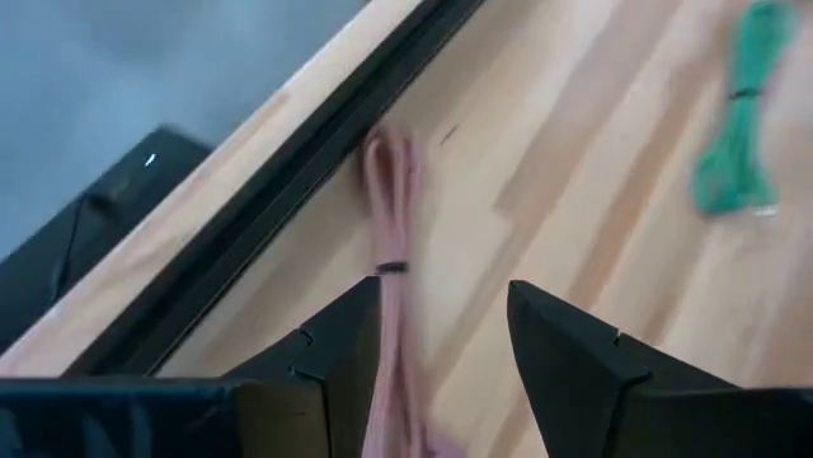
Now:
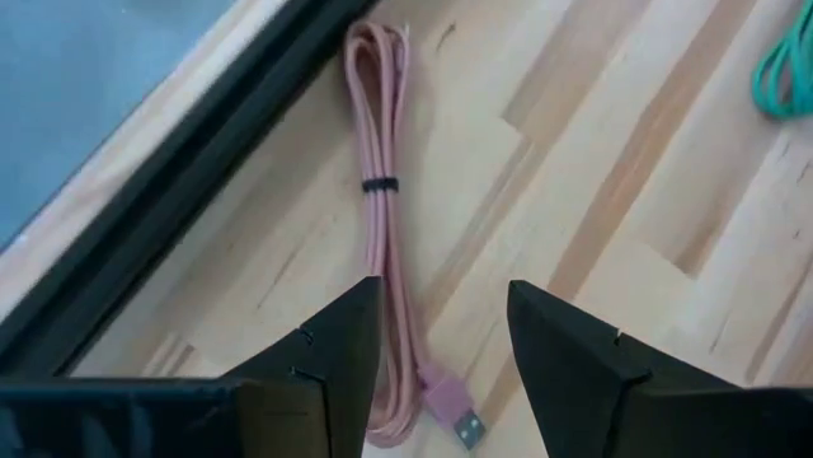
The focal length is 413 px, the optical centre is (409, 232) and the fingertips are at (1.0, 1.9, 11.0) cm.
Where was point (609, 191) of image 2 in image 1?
[584, 273]
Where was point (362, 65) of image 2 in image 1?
[379, 162]
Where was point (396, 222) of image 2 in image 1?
[405, 299]
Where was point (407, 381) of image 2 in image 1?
[417, 448]
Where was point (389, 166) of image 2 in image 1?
[402, 252]
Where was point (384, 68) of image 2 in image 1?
[398, 165]
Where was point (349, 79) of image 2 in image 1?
[368, 173]
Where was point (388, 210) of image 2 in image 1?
[398, 290]
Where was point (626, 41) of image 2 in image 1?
[594, 143]
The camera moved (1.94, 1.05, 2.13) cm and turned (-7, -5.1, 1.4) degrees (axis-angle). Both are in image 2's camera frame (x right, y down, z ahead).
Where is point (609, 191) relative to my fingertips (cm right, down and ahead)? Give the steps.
Same point in image 1: (584, 273)
Lens distortion: small
With the camera's turn undone = (584, 273) rotated by (7, 5.1, -1.4) degrees = (629, 218)
Disparity in y = 218 - 191 = 27 px
Pixels from centre = 218 - 232 = -14 px
Depth = (focal length * move down - pixels from centre * move ahead) / disparity = (413 * 1.05 - (-14) * 2.13) / 27 = (433.65 - (-29.82)) / 27 = 463.47 / 27 = 17.2 cm
Right of the camera = (x - centre x) * depth / focal length = (609 - 409) * 17.2 / 413 = 8.3 cm
Down from the camera = (y - centre y) * depth / focal length = (191 - 232) * 17.2 / 413 = -1.7 cm
From the fingertips = (right, down, depth) - fingertips = (8.3, -1.7, 17.2) - (1.0, 1.9, 11.0) = (7.3, -3.6, 6.2) cm
Is that point where the fingertips would close? no
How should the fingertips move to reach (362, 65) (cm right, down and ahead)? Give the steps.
Same point in image 1: (379, 162)
Lens distortion: small
With the camera's turn undone = (379, 162) rotated by (7, 5.1, -1.4) degrees = (413, 109)
Disparity in x = 413 - 362 = 51 px
Pixels from centre = 413 - 409 = 4 px
Depth = (focal length * move right - pixels from centre * move ahead) / disparity = (413 * 1.94 - 4 * 2.13) / 51 = (801.22 - 8.52) / 51 = 792.7 / 51 = 15.5 cm
Right of the camera = (x - centre x) * depth / focal length = (362 - 409) * 15.5 / 413 = -1.8 cm
Down from the camera = (y - centre y) * depth / focal length = (65 - 232) * 15.5 / 413 = -6.3 cm
From the fingertips = (right, down, depth) - fingertips = (-1.8, -6.3, 15.5) - (1.0, 1.9, 11.0) = (-2.8, -8.2, 4.5) cm
Is that point where the fingertips would close? no
